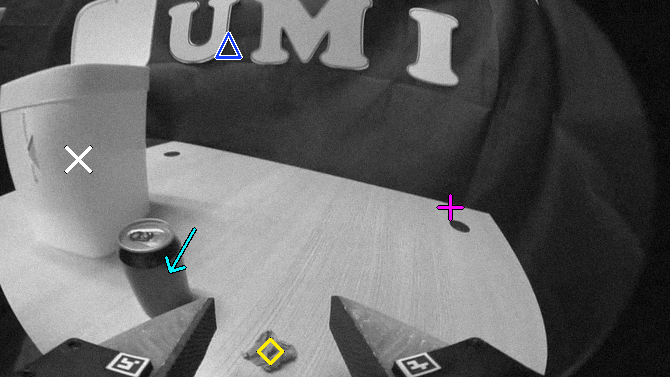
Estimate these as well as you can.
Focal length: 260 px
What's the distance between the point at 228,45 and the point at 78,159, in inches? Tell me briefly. Looks like 27.6 inches.
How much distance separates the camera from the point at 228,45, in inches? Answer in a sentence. It's about 26.7 inches away.
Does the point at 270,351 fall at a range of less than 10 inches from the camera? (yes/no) yes
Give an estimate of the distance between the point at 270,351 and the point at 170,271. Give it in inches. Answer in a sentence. I'd say 4.8 inches.
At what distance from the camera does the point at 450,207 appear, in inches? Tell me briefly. Around 26.8 inches.
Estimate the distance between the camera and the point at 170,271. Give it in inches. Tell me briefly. About 6.7 inches.
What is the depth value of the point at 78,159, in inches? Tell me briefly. Estimated at 7.1 inches.
